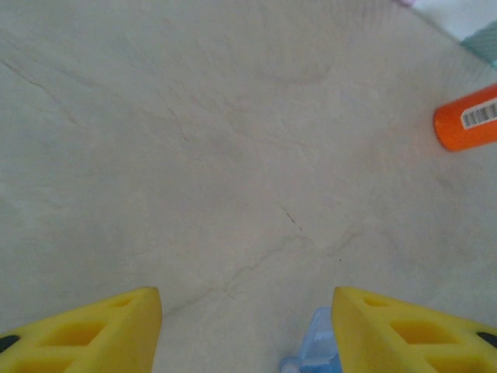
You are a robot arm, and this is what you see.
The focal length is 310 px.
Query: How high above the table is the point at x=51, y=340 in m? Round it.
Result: About 0.11 meters
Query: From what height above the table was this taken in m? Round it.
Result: About 0.18 meters
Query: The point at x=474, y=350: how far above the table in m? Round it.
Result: About 0.15 meters
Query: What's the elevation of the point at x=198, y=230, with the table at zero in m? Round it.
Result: About 0.00 meters
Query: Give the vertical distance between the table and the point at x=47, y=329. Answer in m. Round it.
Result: About 0.10 meters
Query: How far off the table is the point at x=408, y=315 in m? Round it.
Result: About 0.13 meters
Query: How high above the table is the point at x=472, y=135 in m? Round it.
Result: About 0.03 meters
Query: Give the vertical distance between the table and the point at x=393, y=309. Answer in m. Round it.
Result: About 0.13 meters
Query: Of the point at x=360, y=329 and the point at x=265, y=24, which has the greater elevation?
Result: The point at x=360, y=329
